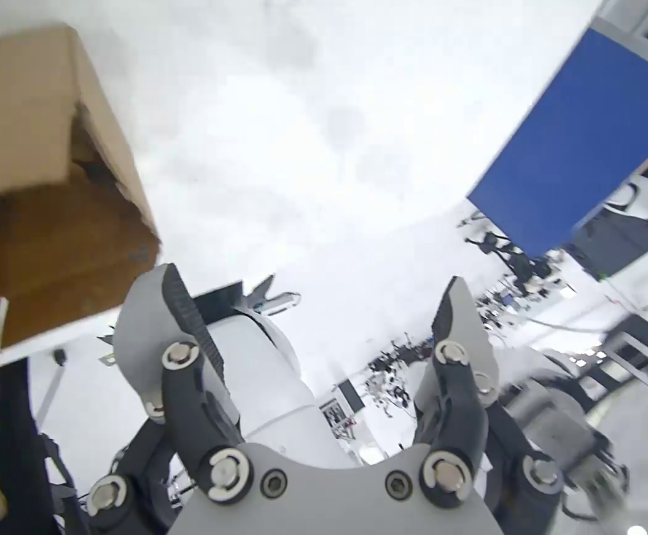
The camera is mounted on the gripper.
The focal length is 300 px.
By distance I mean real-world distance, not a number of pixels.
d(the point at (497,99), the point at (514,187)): 753 mm
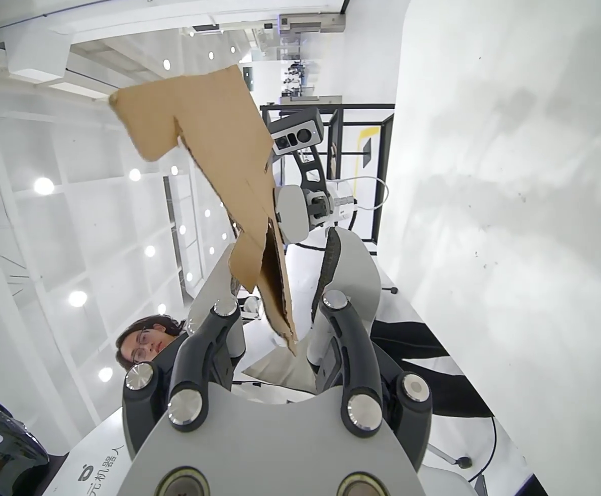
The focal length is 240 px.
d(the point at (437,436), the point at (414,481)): 1860 mm
